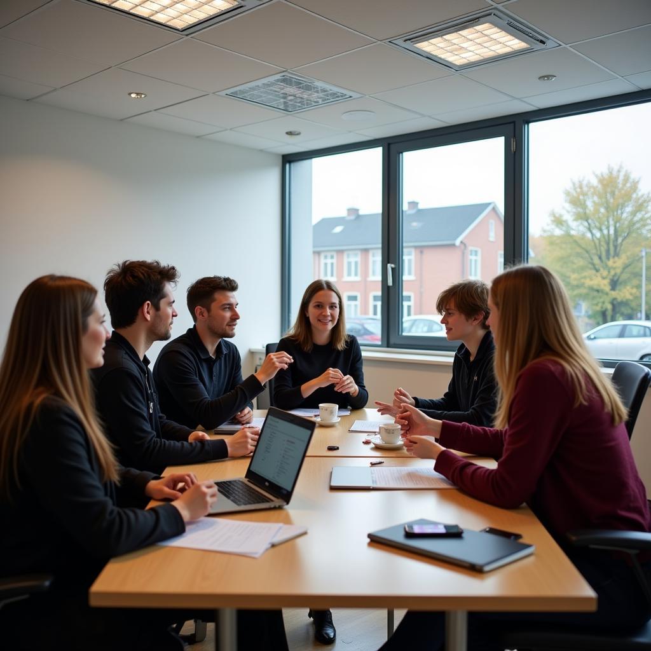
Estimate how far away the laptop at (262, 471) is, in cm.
180.8
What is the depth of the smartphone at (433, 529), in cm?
147.9
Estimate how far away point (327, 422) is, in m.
2.834
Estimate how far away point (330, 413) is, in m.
2.824
